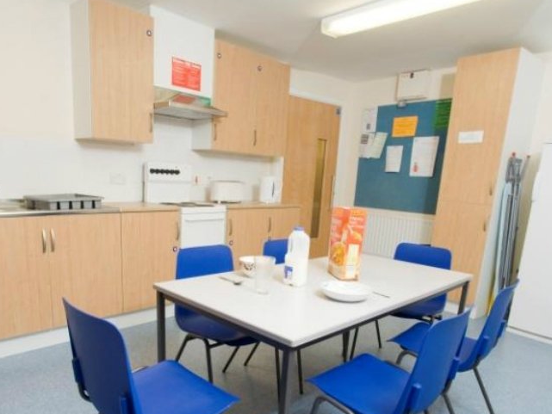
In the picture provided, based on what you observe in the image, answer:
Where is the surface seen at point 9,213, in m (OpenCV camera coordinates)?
(-1.68, 0.05, 2.14)

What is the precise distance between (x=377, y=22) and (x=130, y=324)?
10.3ft

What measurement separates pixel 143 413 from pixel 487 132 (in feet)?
11.8

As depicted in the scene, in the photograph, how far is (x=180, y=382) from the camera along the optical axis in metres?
1.38

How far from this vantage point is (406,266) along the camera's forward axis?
7.90 ft

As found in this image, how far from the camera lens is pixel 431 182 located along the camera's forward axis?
4388mm

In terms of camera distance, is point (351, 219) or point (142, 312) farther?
point (142, 312)

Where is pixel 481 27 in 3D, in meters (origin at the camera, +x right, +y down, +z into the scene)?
(1.65, -1.45, 3.19)

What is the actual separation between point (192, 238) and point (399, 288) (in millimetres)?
1868

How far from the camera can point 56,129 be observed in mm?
2739

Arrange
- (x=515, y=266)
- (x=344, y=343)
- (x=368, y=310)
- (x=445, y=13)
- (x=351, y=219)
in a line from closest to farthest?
(x=368, y=310), (x=351, y=219), (x=344, y=343), (x=445, y=13), (x=515, y=266)

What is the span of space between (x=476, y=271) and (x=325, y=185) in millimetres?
2196

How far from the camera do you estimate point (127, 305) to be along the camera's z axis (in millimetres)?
2770

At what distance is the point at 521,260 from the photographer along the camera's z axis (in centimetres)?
331

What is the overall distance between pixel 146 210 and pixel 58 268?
0.75 m

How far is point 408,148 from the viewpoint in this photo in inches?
180

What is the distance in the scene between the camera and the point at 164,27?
9.85ft

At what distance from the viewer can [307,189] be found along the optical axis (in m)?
4.92

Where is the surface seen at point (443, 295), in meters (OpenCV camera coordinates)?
(1.16, 0.64, 2.61)

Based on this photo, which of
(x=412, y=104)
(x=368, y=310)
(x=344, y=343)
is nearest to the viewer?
(x=368, y=310)

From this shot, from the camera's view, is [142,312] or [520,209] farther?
[520,209]

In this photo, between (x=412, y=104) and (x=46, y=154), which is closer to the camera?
(x=46, y=154)

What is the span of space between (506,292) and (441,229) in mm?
2153
